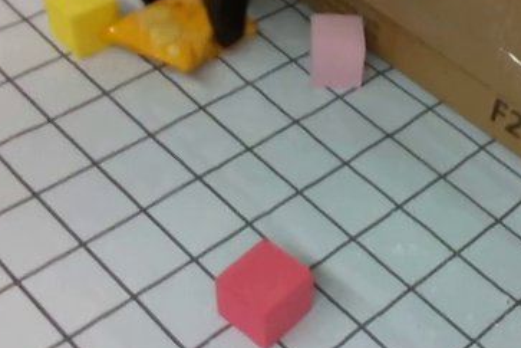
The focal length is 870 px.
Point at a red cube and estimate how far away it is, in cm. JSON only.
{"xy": [264, 292], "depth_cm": 44.2}
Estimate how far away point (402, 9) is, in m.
0.552
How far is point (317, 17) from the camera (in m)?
0.575
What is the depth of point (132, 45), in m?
0.565
